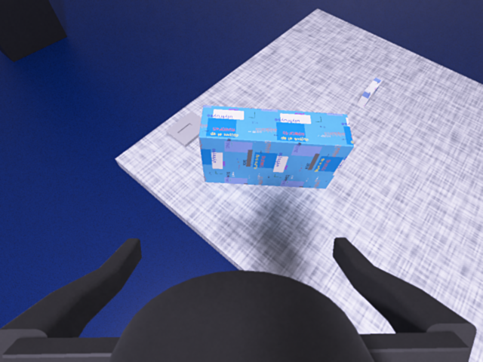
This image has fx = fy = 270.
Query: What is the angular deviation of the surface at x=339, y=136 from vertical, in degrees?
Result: ~90 degrees
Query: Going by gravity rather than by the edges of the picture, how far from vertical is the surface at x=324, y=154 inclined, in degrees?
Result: ~0 degrees
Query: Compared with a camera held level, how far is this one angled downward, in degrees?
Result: ~60 degrees
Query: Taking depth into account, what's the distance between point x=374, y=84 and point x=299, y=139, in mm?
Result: ~324mm
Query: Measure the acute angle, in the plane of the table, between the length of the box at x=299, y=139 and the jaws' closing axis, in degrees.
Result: ~3 degrees
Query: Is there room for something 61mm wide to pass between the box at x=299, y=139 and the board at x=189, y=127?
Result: No
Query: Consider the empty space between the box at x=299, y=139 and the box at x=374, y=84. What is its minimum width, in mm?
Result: ~189mm
